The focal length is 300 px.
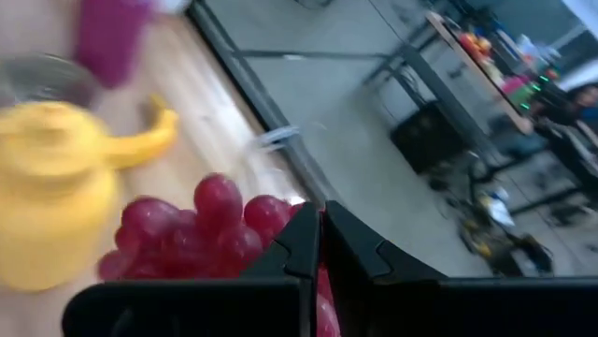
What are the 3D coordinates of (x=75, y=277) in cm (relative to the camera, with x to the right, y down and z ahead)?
(-19.8, 10.0, 26.8)

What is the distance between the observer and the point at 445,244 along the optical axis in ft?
7.88

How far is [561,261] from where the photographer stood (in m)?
3.55

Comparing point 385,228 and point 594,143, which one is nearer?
point 385,228

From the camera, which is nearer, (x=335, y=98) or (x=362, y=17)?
(x=335, y=98)

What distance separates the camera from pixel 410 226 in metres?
2.25

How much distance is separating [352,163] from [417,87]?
1.36m

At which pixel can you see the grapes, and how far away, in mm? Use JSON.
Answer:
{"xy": [192, 234], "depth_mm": 118}

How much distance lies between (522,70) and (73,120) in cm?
318.2

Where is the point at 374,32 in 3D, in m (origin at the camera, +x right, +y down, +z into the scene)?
(1.032, -1.790, 4.071)

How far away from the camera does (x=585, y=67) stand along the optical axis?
3182mm

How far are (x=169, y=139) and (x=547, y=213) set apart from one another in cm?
392.5

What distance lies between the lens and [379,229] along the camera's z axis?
2018mm

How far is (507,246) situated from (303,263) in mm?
3377

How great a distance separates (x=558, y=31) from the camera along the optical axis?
316.8 centimetres

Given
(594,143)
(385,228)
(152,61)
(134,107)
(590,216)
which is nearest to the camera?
(134,107)

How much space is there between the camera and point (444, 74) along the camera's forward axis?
9.190ft

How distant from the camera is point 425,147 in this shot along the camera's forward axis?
2580 millimetres
